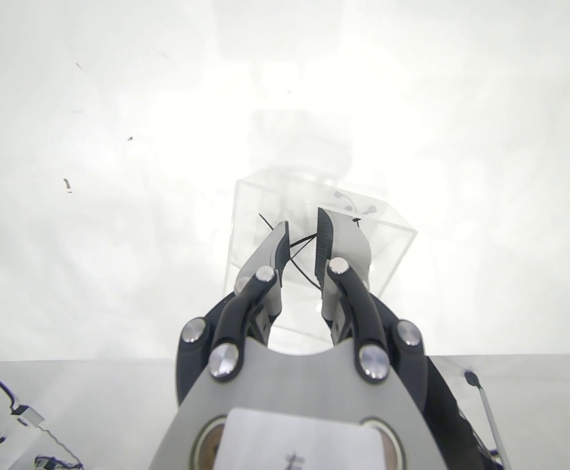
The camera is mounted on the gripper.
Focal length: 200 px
> camera to the spot at pixel [525, 373] distance pls
Options: 24.5 inches | 42.0 inches
42.0 inches
> What's the distance to the white table at [133, 111] from the camera position?
Options: 11.5 inches | 5.3 inches
5.3 inches
> quick check: the spot at pixel [254, 402] or the spot at pixel [365, 195] closer to cam?
Options: the spot at pixel [254, 402] | the spot at pixel [365, 195]
the spot at pixel [254, 402]
> What depth would a depth sensor at the camera report for the spot at pixel [127, 171]?
Options: 6.0 inches | 10.6 inches | 18.9 inches
6.0 inches
> Where along the depth axis is the spot at pixel [471, 167], counting from the camera?
Options: 2.9 inches | 4.9 inches
4.9 inches
> How much distance lies between the spot at pixel [127, 171] and the spot at pixel [471, 167], point to point?
Options: 15.6 inches | 9.5 inches
9.5 inches
